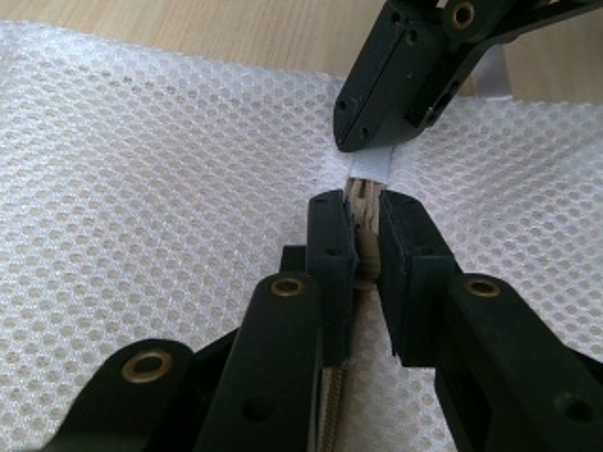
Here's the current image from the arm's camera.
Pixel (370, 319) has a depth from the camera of 10.9 centimetres.
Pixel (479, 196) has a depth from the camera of 12.3 centimetres.
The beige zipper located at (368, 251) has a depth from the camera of 9.8 centimetres.
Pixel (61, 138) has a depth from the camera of 12.7 centimetres.
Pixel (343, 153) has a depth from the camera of 12.7 centimetres.
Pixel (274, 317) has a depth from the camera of 6.3 centimetres.
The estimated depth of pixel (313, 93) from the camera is 13.5 centimetres.
